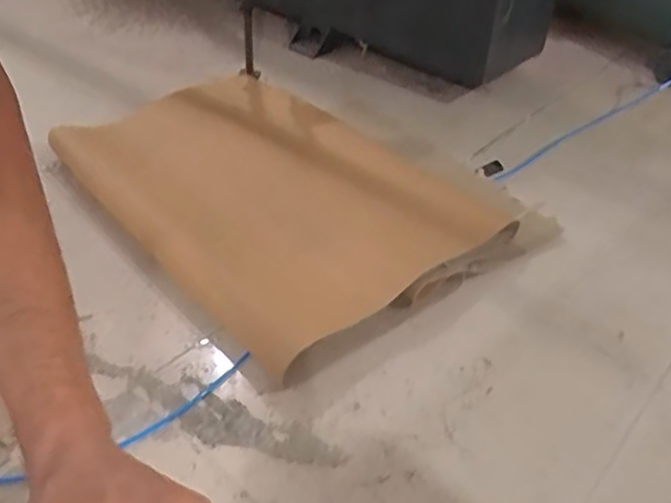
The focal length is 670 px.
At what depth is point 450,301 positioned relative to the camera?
166.5cm

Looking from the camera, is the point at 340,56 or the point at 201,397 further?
the point at 340,56

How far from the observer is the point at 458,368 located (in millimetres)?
1487

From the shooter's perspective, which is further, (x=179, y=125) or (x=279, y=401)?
(x=179, y=125)

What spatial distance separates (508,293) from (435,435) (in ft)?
1.49

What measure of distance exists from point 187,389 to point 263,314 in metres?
0.26

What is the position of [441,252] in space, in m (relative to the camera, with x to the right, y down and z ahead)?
(0.278, 0.004, 1.766)

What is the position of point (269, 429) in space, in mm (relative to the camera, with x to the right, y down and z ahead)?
(-131, 354, 1342)

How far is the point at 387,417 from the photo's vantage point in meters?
1.40

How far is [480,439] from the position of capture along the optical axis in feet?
4.47

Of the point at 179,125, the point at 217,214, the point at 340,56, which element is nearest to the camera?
the point at 217,214

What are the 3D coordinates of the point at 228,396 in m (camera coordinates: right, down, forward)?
(-0.223, 0.303, 1.407)

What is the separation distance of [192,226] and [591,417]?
104.1 centimetres

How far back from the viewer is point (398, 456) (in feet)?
4.33

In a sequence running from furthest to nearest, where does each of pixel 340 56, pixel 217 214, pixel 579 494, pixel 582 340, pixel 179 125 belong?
1. pixel 340 56
2. pixel 179 125
3. pixel 217 214
4. pixel 582 340
5. pixel 579 494

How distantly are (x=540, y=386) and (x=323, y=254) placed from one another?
0.61 m

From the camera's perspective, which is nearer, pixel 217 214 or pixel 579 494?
pixel 579 494

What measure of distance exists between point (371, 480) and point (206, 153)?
42.03 inches

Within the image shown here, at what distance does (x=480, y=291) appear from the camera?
1.67 m

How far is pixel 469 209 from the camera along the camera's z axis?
6.138ft

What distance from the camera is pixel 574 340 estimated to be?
1584 mm

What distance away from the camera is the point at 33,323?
1.249 feet

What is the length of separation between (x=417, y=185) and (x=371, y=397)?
29.82 inches
